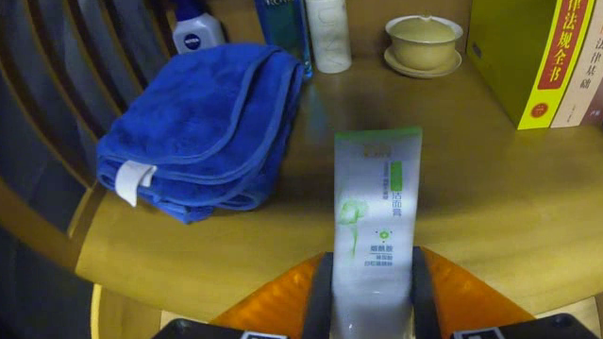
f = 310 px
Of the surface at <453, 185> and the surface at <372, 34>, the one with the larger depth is the surface at <372, 34>.
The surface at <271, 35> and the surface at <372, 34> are 128 millimeters apart.
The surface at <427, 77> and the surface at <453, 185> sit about 161 millimeters from each other.
